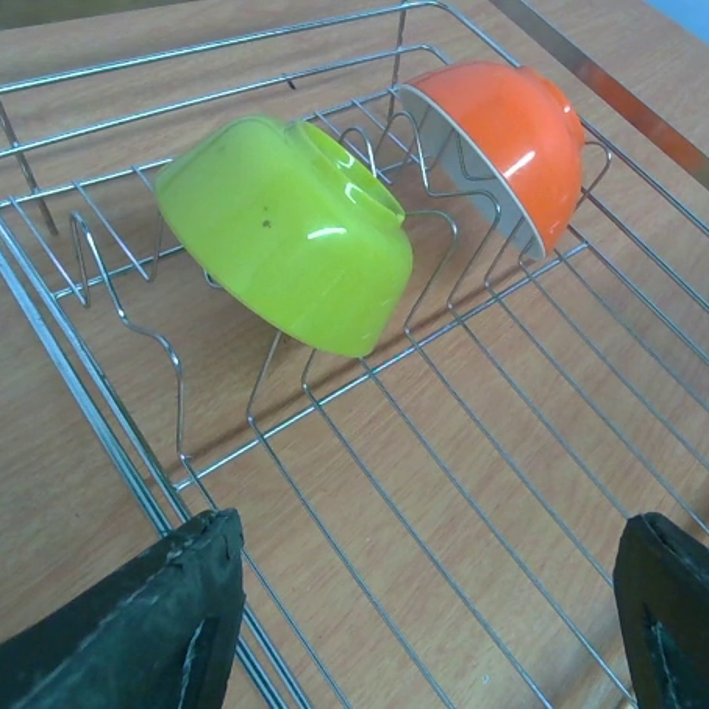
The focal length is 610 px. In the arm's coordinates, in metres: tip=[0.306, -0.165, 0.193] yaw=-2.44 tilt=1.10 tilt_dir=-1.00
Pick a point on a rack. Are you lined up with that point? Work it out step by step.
Rack: pixel (606, 405)
Spot straight below the gripper: (312, 680)
Offset right in the picture ≈ 0.152 m
Offset up in the picture ≈ 0.145 m
Picture right, in the arm's axes = (cos(yaw), sin(yaw)) = (cos(-2.44), sin(-2.44)) = (-0.764, -0.645)
Picture up, in the arm's axes = (-sin(yaw), cos(yaw)) = (0.645, -0.764)
Move = offset right × picture right + offset up × picture up = 0.152 × (-0.764, -0.645) + 0.145 × (0.645, -0.764) = (-0.023, -0.209) m
Goal = tip + move = (0.306, -0.165) + (-0.023, -0.209) = (0.283, -0.374) m
Length of the move = √((-0.023)² + (-0.209)²) = 0.210 m
Lined up (within 0.02 m)? 0.210 ≥ 0.02, so no
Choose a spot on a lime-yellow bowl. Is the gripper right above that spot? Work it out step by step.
Lime-yellow bowl: pixel (269, 202)
Spot straight below the gripper: (312, 680)
Offset right in the picture ≈ -0.043 m
Offset up in the picture ≈ 0.132 m
Picture right, in the arm's axes = (cos(yaw), sin(yaw)) = (cos(-2.44), sin(-2.44)) = (-0.764, -0.645)
Picture up, in the arm's axes = (-sin(yaw), cos(yaw)) = (0.645, -0.764)
Move = offset right × picture right + offset up × picture up = -0.043 × (-0.764, -0.645) + 0.132 × (0.645, -0.764) = (0.118, -0.073) m
Goal = tip + move = (0.306, -0.165) + (0.118, -0.073) = (0.424, -0.238) m
Length of the move = √(0.118² + (-0.073)²) = 0.139 m
Lined up (within 0.02 m)? 0.139 ≥ 0.02, so no
